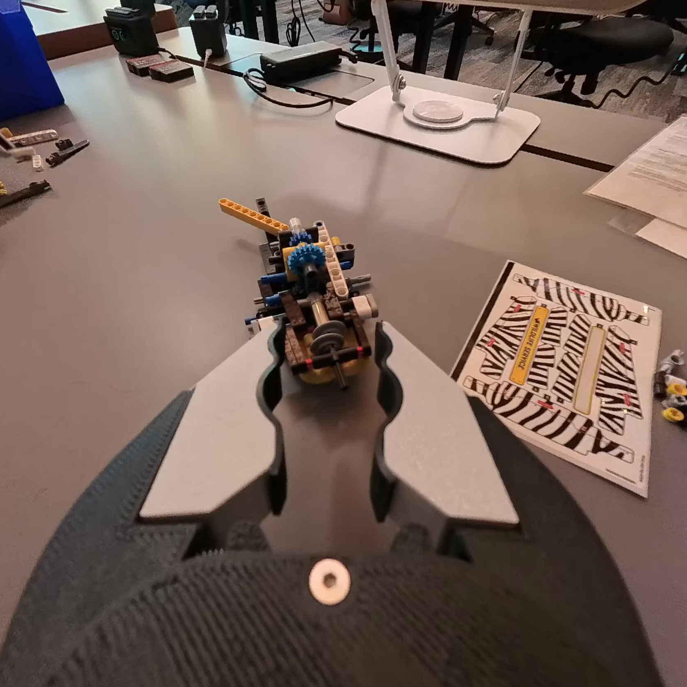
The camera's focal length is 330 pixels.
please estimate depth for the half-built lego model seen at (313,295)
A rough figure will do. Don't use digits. Nineteen centimetres
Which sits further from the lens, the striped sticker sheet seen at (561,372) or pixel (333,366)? The striped sticker sheet seen at (561,372)
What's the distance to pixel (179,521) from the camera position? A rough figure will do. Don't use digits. Six centimetres
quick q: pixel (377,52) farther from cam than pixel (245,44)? Yes
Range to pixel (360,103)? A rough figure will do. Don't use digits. Forty-seven centimetres
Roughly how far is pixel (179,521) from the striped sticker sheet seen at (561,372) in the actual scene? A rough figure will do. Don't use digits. Twenty-two centimetres
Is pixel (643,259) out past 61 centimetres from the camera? No
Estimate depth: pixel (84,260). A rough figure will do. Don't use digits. Twenty-six centimetres
